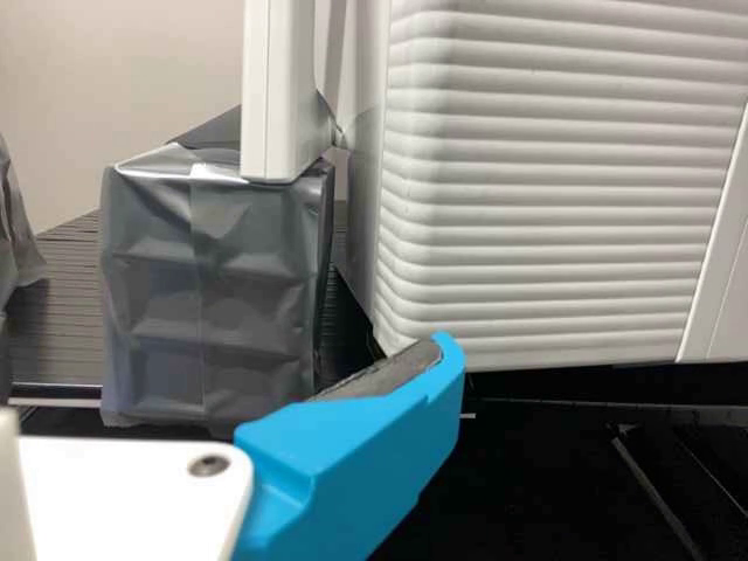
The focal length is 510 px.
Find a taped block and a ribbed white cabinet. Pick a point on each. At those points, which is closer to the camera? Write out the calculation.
Taped block: at (212, 293), depth ≈ 21.1 cm
Ribbed white cabinet: at (549, 175), depth ≈ 18.2 cm
Comparison: 18.2 < 21.1
Answer: ribbed white cabinet
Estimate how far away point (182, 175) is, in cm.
19.6
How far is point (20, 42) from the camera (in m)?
0.676
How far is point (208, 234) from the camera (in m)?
0.202
